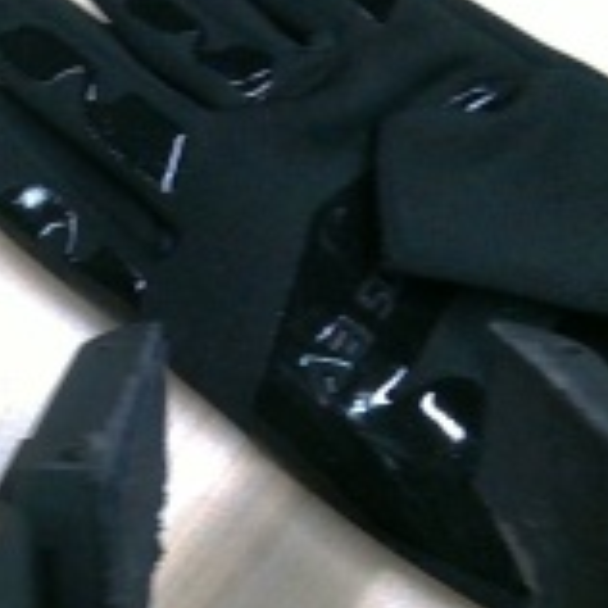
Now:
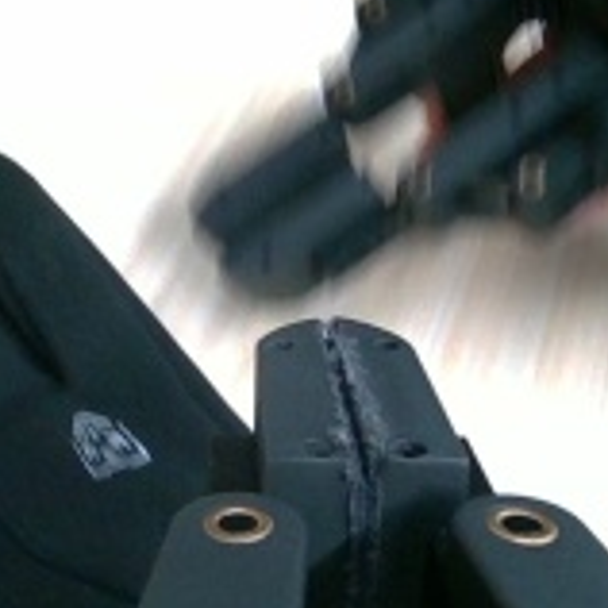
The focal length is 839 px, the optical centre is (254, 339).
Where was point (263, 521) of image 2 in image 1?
on the gripper
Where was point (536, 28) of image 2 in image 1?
out of view
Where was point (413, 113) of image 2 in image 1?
out of view
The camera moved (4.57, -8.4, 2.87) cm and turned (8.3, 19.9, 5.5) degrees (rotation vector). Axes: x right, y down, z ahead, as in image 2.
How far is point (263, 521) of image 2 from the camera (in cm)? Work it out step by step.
Match in image 1: it moves with the camera, so can't triangulate
Estimated depth ≈ 7.3 cm
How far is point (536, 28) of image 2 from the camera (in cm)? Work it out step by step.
Match in image 1: out of view, so can't triangulate
Estimated depth ≈ 20.2 cm
